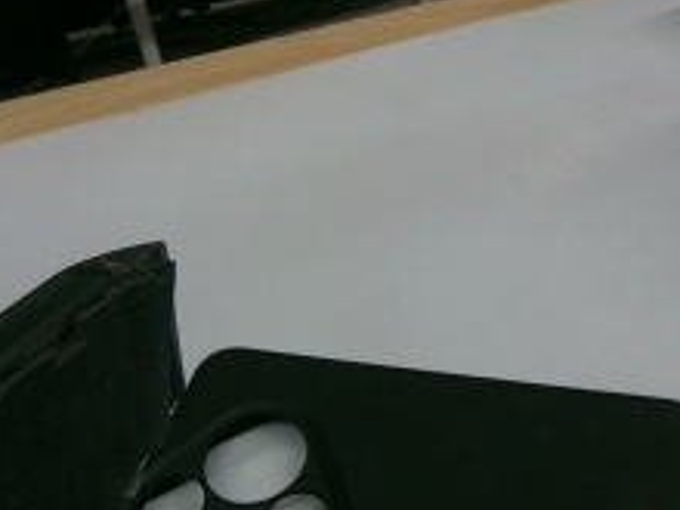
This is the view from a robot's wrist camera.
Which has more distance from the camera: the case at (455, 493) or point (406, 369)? Point (406, 369).
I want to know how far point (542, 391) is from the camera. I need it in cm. Roughly 20.4 centimeters.
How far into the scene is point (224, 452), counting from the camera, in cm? Roughly 20.6 centimeters.
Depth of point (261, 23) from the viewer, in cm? Roughly 207.0 centimeters.
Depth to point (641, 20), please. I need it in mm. Roughly 437 millimeters.
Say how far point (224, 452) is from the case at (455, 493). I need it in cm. Roughly 7.0 centimeters.
